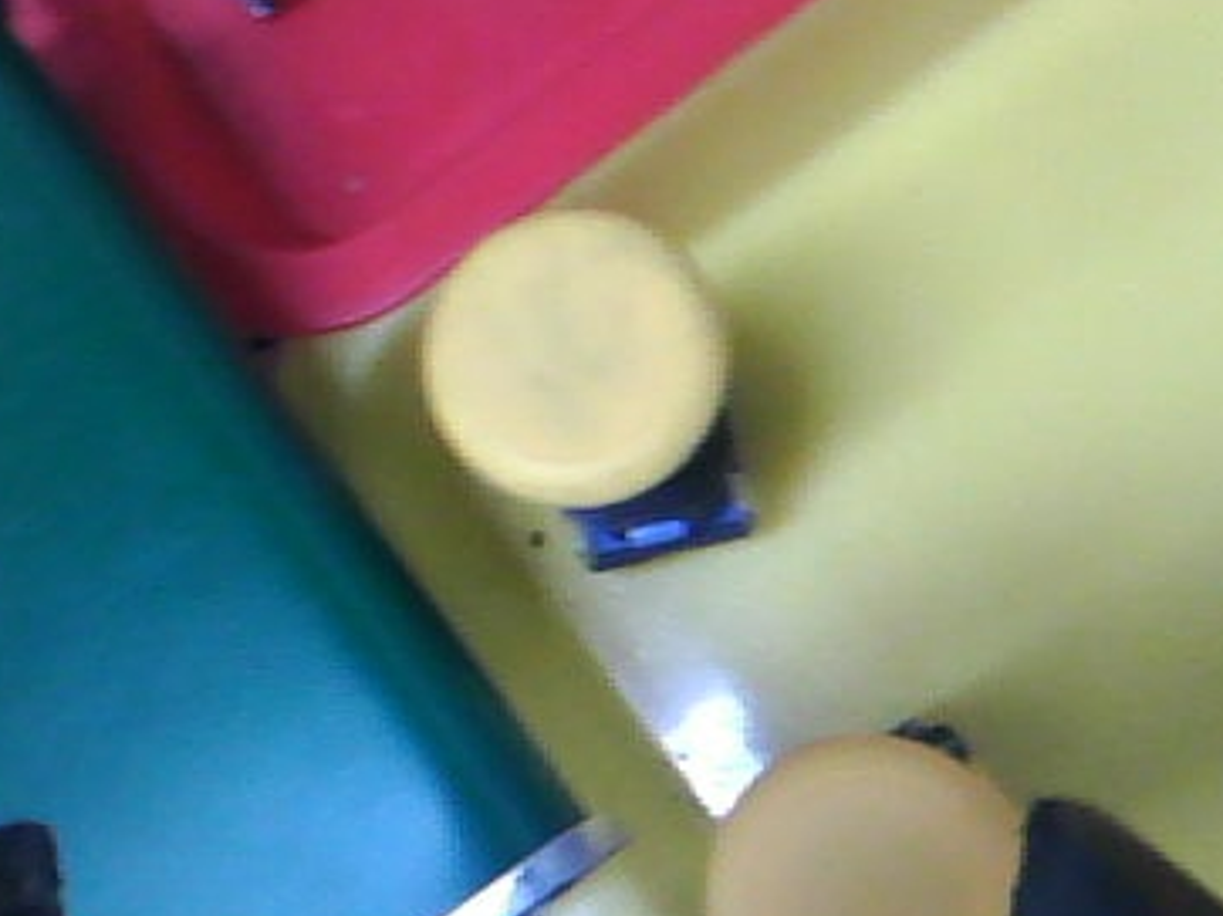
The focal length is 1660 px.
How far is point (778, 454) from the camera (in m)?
0.276
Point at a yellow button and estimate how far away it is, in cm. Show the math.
Location: (579, 356)
Edge pixels: (423, 358), (724, 358)
Span in the image = 724 - 423 = 301 px
Real span ~ 3.8 cm
Distance = focal length * real span / span in the image = 1660 * 3.8 / 301 = 21.0 cm
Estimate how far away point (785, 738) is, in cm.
26.9
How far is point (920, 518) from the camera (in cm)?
27.0
